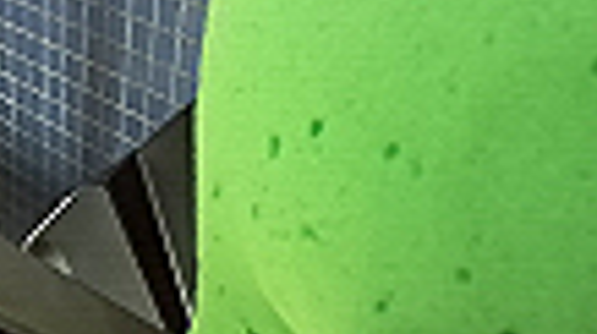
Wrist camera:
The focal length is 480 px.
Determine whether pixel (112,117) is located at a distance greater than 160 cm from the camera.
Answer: no
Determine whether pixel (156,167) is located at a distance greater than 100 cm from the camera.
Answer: no
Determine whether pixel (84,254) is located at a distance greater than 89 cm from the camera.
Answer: no
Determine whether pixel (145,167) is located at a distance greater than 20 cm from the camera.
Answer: yes
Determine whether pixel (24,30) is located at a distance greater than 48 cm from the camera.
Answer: yes
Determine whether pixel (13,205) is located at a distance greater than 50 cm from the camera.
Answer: yes
